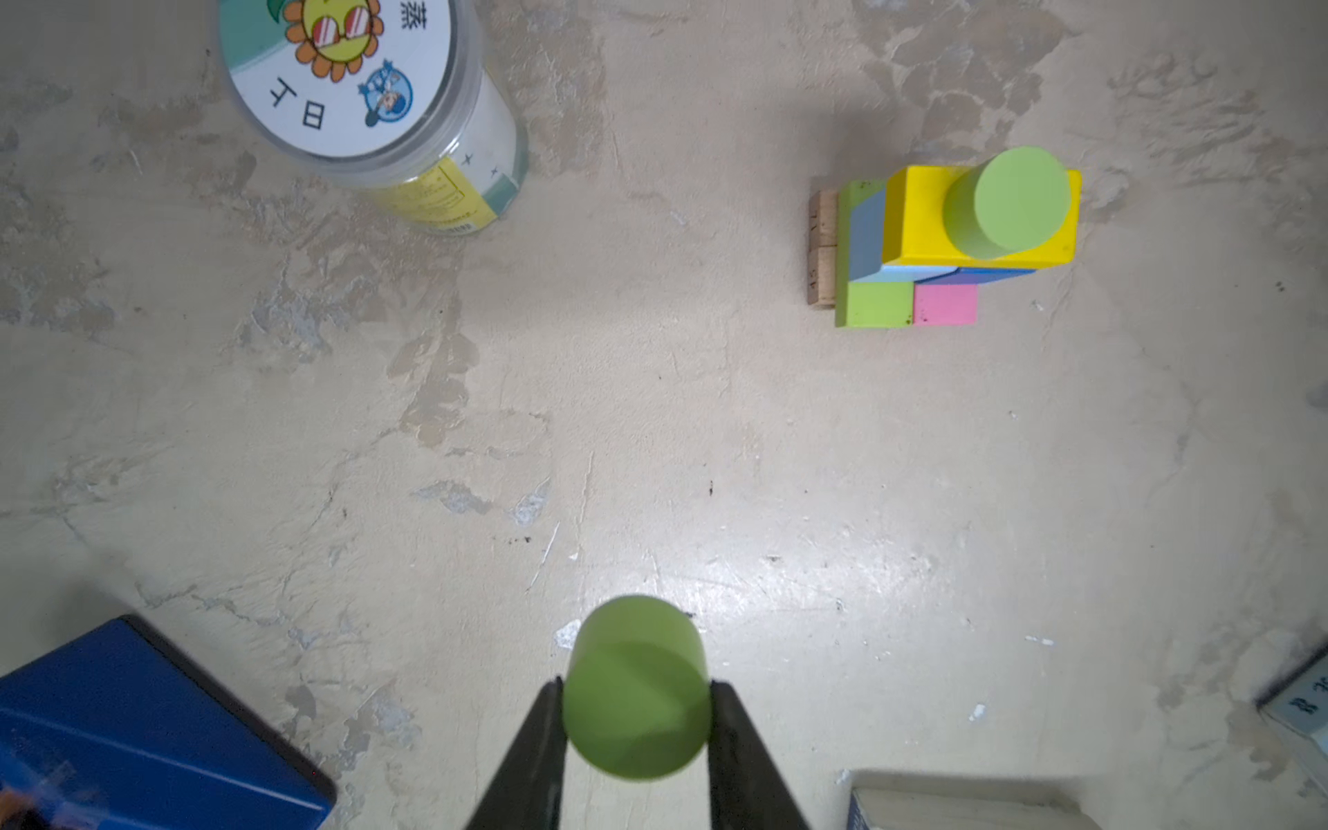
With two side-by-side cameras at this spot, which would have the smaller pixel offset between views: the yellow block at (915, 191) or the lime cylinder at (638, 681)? the yellow block
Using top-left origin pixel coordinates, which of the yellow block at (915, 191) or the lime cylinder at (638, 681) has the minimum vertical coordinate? the yellow block
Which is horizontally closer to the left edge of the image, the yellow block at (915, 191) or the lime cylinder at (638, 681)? the lime cylinder
